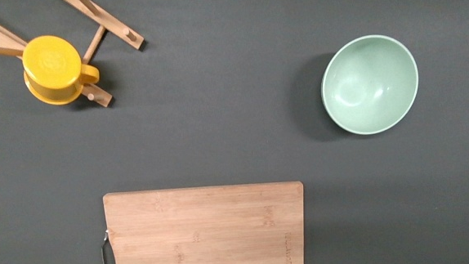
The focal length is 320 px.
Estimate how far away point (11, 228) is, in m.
0.546
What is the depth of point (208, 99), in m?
0.498
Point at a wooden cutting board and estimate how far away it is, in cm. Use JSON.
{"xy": [208, 251], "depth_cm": 54.2}
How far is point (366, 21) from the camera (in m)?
0.472
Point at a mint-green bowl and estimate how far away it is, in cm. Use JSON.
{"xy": [370, 81], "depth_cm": 47.9}
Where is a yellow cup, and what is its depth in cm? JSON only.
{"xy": [56, 73], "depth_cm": 39.3}
